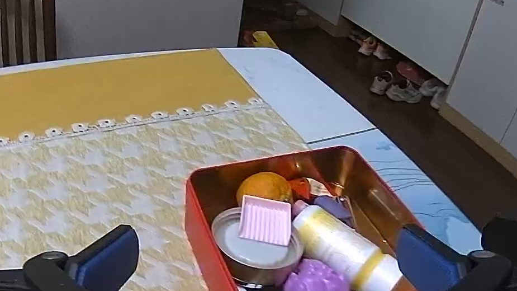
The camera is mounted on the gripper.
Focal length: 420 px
Question: Width across the pink ribbed tray, please. Answer in mm. Tell me briefly.
Answer: About 43 mm.

Question: From this vantage point, how far off is the pink ribbed tray (mm)? Tell me briefly.
Answer: Approximately 348 mm.

